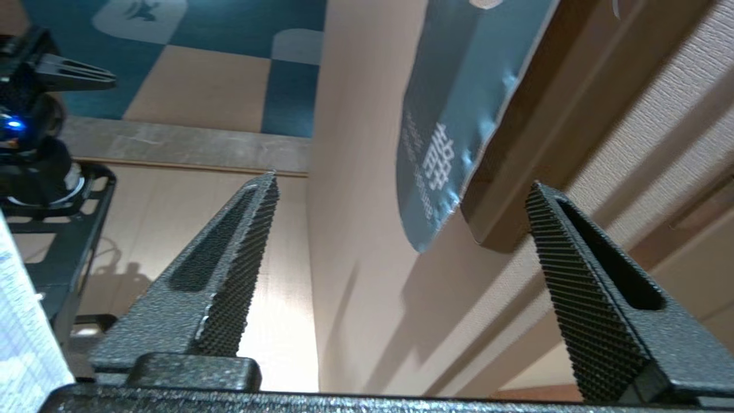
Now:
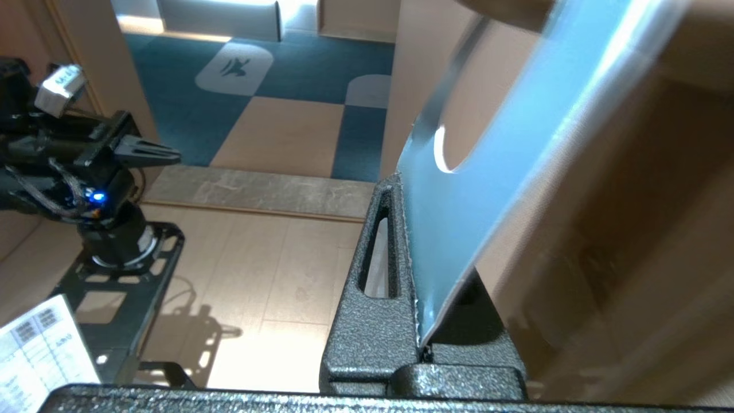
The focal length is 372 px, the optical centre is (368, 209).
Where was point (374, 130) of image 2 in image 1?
[303, 86]
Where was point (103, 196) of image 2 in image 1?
[22, 123]
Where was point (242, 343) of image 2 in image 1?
hidden
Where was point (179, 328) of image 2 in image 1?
[107, 287]
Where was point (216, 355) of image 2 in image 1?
hidden
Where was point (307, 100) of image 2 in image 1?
[230, 52]
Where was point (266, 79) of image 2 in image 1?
[180, 27]
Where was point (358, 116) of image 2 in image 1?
[286, 71]
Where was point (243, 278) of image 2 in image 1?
[174, 234]
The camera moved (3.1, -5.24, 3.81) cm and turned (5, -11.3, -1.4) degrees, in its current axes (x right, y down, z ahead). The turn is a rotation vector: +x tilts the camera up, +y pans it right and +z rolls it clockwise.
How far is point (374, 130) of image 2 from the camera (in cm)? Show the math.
In image 1: (303, 86)
Lens distortion: small
Without the rotation = (303, 86) rotated by (-5, 11.3, 1.4) degrees = (380, 122)
Disparity in y = 122 − 130 = -8 px, too small to triangulate
Depth ≈ 188.4 cm
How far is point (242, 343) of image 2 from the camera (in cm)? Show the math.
In image 1: hidden, so can't triangulate
Depth ≈ 105.2 cm
